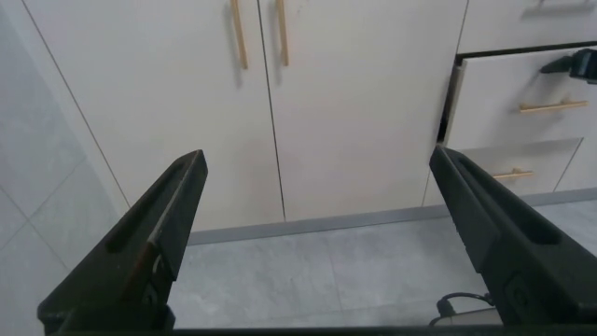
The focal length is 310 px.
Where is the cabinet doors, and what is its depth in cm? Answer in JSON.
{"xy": [261, 103], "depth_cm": 68.1}
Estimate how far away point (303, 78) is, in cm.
66.1
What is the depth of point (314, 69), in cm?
65.1
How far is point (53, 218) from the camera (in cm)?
58.2
